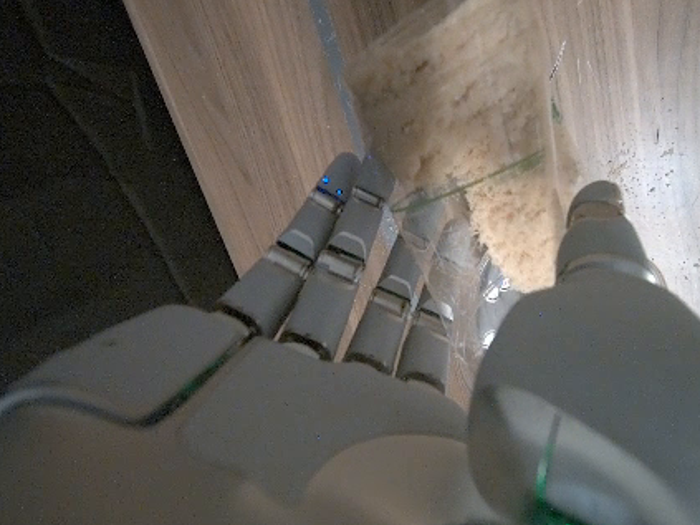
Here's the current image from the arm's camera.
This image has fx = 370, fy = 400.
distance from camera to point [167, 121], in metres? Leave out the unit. 0.557
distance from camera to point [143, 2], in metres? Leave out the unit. 0.501
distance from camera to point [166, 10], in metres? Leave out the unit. 0.487
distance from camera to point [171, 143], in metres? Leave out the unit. 0.556
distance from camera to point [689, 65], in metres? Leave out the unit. 0.241
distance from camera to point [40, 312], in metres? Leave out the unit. 0.416
